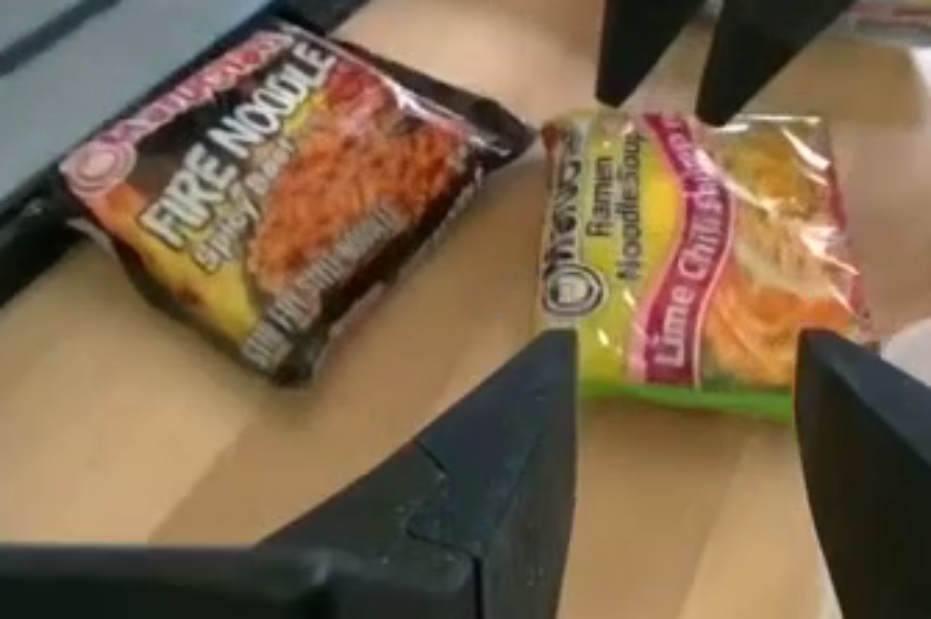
### Can you tell me the distance from the gripper's fingers to the lime chili shrimp packet at (696, 256)? Answer in a sentence.
The straight-line distance between the gripper tips and the lime chili shrimp packet at (696, 256) is 0.182 metres.

